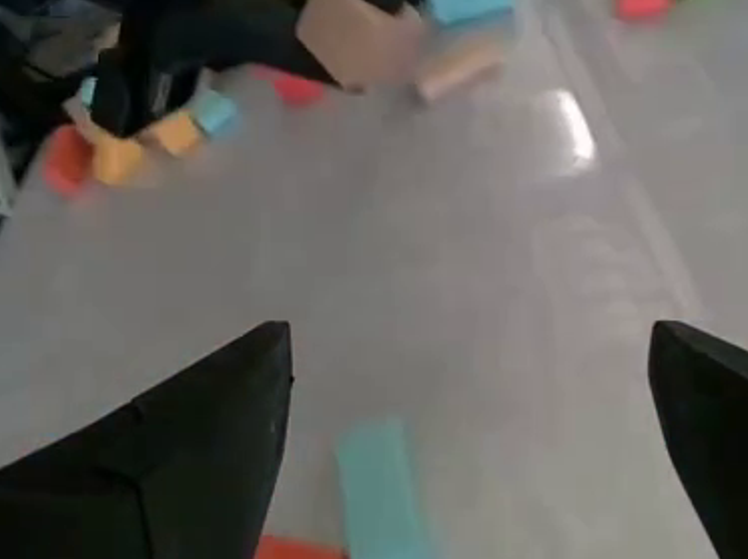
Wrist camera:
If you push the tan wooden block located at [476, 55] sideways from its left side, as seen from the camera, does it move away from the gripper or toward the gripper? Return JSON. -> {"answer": "away from the gripper"}
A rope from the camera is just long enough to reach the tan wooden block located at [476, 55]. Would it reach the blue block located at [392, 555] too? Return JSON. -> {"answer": "yes"}
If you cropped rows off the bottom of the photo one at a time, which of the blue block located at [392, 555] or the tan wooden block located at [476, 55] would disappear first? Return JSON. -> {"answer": "the blue block"}
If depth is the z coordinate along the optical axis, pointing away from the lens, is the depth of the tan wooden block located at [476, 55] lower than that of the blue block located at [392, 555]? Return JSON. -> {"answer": "no"}
